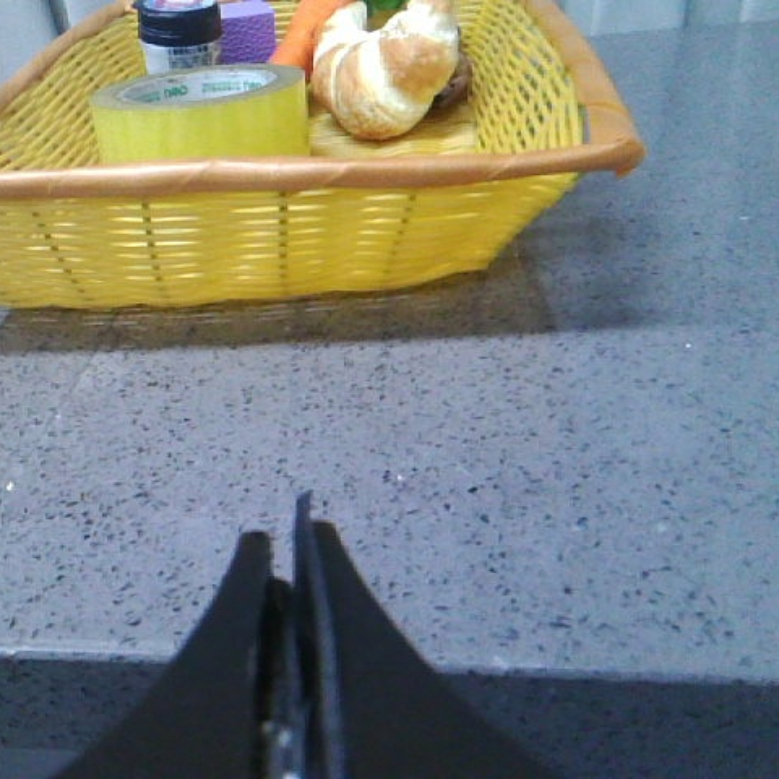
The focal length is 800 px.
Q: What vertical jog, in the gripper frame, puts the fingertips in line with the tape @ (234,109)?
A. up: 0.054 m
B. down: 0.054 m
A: A.
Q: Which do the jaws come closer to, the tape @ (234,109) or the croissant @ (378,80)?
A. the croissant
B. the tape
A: B.
